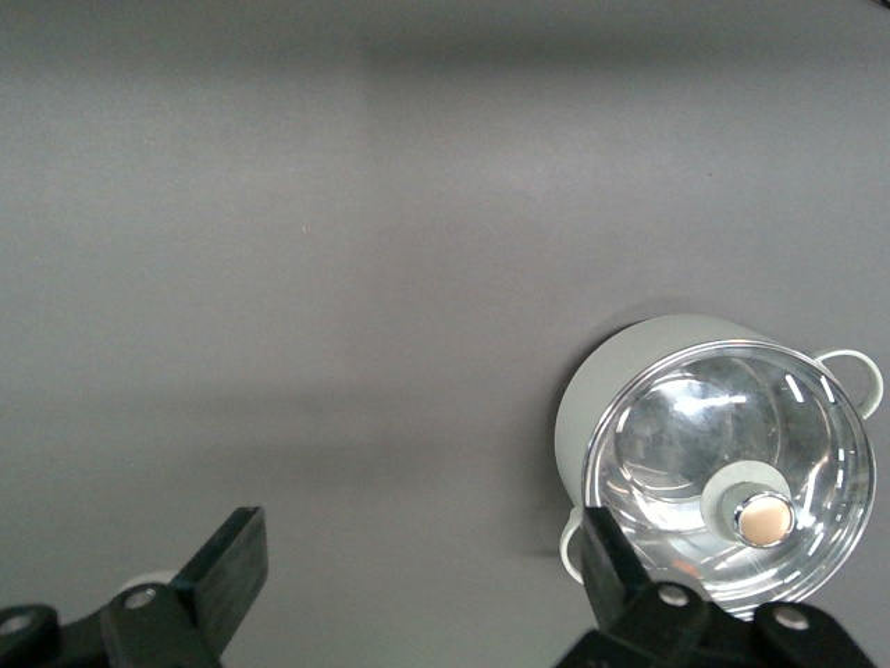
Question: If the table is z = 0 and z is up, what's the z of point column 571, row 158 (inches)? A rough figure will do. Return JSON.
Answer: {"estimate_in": 0}

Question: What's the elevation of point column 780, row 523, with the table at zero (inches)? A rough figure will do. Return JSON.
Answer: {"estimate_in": 7}

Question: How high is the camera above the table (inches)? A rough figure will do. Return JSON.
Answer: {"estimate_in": 21}

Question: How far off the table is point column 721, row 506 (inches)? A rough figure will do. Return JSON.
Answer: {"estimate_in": 7}

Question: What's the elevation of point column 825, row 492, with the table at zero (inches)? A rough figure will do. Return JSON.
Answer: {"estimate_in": 4}

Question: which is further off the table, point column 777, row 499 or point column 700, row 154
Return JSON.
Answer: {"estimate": "point column 777, row 499"}

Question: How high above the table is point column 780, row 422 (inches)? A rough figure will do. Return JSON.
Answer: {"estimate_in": 3}

